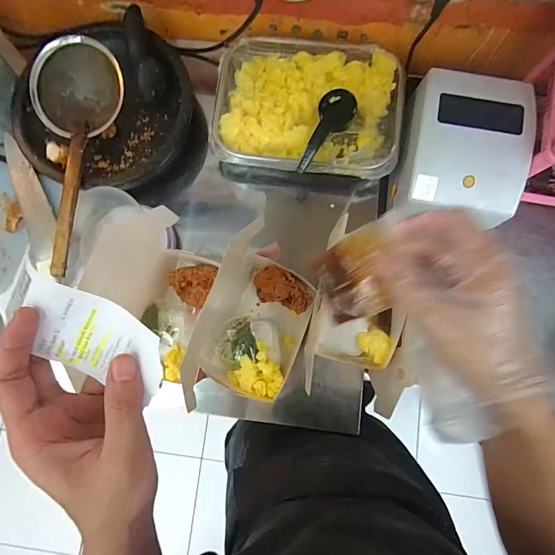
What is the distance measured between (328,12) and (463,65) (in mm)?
269

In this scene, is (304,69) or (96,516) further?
(304,69)

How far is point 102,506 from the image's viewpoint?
20.9 centimetres

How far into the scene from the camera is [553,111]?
51.1 cm

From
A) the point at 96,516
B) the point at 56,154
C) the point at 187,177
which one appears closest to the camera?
the point at 96,516

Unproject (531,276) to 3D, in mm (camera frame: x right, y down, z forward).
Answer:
(482, -1, 672)

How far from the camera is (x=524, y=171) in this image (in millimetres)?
524

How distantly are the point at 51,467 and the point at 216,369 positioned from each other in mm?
322

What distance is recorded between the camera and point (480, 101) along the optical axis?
537 millimetres

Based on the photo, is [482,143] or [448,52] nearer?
[482,143]

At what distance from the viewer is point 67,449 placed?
0.213 meters

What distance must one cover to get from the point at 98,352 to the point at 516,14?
2.394ft

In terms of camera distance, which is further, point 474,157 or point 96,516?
point 474,157

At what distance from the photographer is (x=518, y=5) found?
0.527 meters

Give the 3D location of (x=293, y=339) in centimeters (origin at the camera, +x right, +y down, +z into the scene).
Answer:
(2.7, 10.1, 57.7)

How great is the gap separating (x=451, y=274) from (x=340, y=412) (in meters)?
0.383

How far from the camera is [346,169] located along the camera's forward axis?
549mm

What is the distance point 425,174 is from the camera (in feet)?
1.797

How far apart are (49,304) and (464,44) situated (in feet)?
2.395

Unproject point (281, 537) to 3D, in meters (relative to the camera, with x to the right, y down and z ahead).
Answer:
(0.003, 0.207, 0.282)

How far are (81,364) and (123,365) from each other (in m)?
0.040

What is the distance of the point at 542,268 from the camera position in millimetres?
673

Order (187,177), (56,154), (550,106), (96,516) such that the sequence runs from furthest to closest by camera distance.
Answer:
(187,177) > (56,154) > (550,106) > (96,516)
